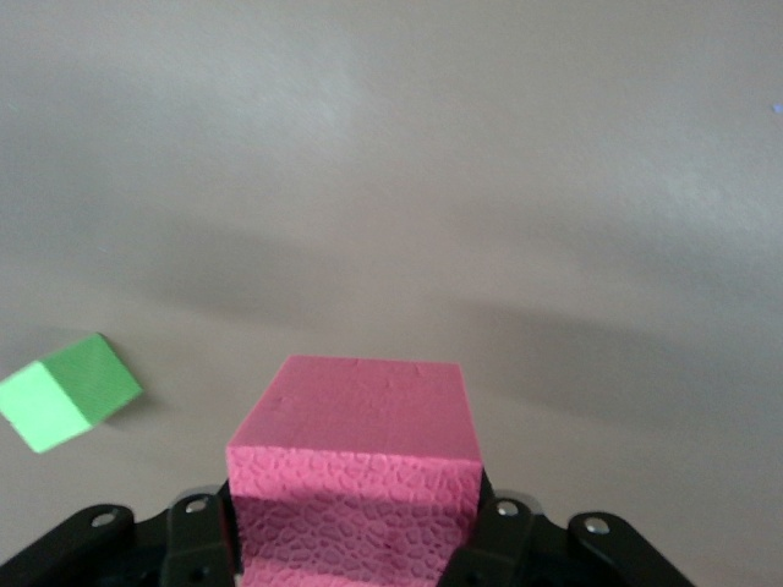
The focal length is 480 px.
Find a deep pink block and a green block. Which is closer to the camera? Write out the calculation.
Deep pink block: at (355, 459), depth ≈ 11.0 cm
Green block: at (53, 400), depth ≈ 34.4 cm
Depths: 11.0 < 34.4
Answer: deep pink block
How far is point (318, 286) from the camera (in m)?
0.356
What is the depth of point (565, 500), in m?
0.384
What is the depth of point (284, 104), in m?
0.322
